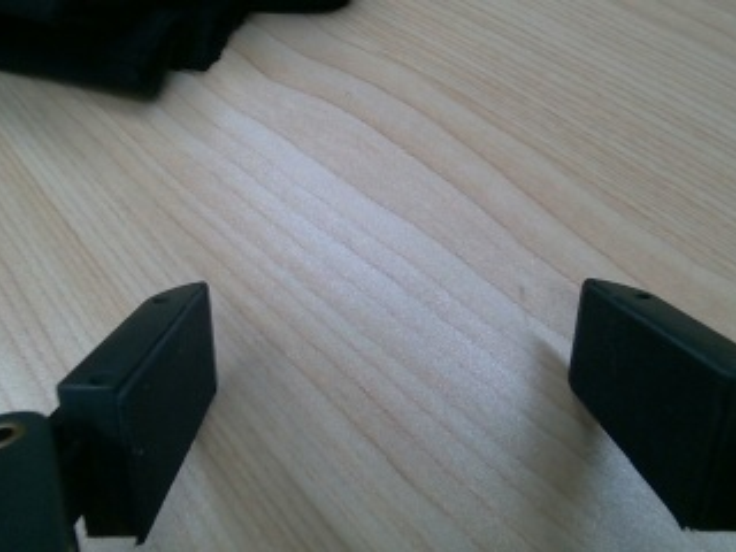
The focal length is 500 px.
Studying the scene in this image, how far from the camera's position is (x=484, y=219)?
0.411ft

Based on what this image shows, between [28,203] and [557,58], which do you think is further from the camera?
[557,58]

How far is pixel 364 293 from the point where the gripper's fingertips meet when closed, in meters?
0.006

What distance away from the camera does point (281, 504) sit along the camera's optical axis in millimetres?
92

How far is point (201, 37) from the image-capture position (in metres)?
0.147

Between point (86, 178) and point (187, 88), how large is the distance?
40 mm

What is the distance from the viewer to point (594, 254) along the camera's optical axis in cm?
12.2

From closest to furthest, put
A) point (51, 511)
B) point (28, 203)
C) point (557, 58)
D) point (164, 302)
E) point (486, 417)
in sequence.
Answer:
1. point (51, 511)
2. point (164, 302)
3. point (486, 417)
4. point (28, 203)
5. point (557, 58)

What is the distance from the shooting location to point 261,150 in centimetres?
13.4

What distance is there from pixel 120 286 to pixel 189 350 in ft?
0.151

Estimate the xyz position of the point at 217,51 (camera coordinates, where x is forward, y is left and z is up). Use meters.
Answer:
(0.151, 0.046, 0.069)

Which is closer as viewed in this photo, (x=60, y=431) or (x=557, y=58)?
(x=60, y=431)

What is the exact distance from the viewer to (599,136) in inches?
5.53

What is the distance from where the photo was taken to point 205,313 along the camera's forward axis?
0.280 ft

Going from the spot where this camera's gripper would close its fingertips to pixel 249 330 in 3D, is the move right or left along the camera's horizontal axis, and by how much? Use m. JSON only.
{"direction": "left", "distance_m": 0.030}

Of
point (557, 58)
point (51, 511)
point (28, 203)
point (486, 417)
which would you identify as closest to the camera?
point (51, 511)

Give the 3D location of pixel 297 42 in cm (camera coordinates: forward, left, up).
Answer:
(15.7, 2.2, 7.4)

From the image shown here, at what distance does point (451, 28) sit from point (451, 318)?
10.3 cm

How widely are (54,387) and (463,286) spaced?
0.091 meters

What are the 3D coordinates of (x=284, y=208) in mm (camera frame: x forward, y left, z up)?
(125, 21, 17)

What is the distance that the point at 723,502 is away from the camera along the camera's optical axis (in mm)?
63

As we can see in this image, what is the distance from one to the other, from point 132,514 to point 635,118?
0.154 meters

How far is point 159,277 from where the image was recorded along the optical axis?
0.375 feet

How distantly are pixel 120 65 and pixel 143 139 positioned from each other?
0.078 ft

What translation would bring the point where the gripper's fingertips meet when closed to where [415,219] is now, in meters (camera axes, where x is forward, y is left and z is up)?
(0.012, -0.007, 0.020)

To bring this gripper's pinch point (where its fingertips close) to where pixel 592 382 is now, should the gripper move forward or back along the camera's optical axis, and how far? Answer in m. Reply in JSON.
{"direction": "back", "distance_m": 0.025}

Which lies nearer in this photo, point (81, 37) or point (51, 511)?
point (51, 511)
